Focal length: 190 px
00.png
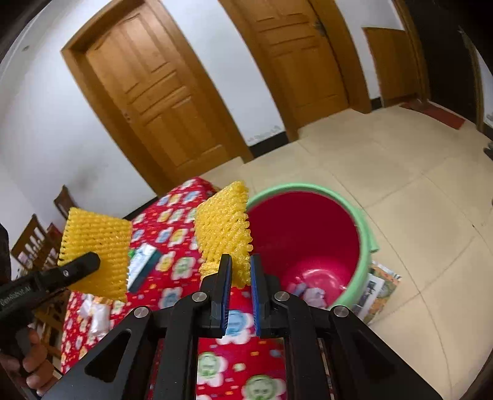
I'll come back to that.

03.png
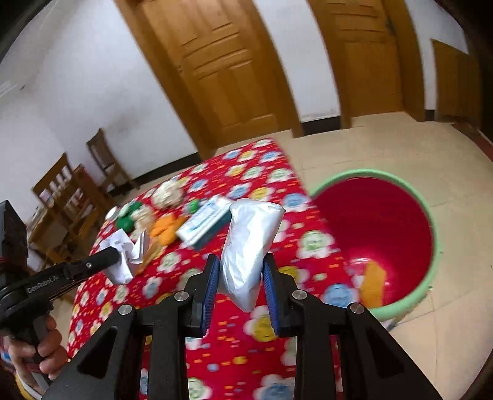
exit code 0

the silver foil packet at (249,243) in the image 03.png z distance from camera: 0.11 meters.
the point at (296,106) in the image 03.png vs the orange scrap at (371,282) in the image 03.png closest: The orange scrap at (371,282) in the image 03.png.
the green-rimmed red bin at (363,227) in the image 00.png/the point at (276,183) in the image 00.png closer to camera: The green-rimmed red bin at (363,227) in the image 00.png.
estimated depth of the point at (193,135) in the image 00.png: 1.63 meters.
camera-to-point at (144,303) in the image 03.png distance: 0.23 meters.
